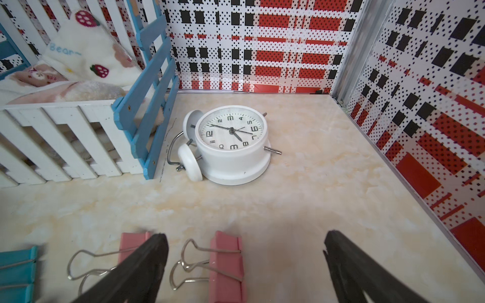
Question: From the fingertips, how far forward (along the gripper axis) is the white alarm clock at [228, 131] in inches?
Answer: 6.4

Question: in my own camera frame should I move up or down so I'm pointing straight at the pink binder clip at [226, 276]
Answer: down

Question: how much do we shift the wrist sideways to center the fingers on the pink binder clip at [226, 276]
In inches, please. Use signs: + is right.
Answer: -0.6

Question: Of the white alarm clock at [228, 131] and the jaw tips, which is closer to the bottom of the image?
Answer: the jaw tips

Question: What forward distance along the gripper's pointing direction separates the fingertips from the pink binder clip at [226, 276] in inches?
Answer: 1.0

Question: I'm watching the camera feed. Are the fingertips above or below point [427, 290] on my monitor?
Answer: above

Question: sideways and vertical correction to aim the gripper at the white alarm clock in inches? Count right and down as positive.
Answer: [-0.9, 0.0]

